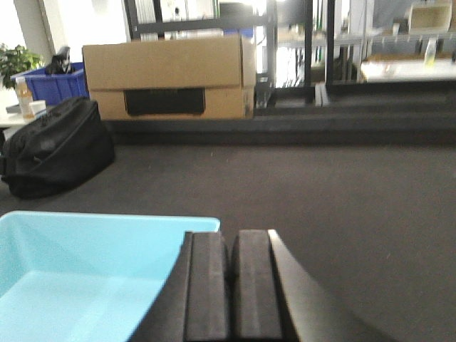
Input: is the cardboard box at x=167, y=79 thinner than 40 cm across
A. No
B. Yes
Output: B
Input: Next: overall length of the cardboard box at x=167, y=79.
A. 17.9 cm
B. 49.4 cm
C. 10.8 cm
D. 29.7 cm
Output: B
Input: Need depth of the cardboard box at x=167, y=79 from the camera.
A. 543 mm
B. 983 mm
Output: B
